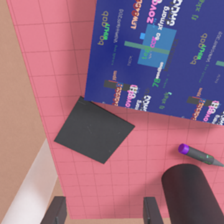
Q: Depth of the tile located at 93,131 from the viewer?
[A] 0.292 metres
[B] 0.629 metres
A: A
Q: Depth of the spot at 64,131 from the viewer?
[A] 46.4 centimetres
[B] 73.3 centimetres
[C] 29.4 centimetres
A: C
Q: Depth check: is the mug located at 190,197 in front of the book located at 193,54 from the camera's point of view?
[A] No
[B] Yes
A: A
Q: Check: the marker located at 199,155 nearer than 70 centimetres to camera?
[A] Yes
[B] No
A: A
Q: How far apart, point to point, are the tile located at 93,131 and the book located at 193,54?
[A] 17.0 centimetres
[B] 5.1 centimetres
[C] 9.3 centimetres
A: A
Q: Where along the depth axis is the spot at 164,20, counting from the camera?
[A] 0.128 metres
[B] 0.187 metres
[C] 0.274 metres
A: B
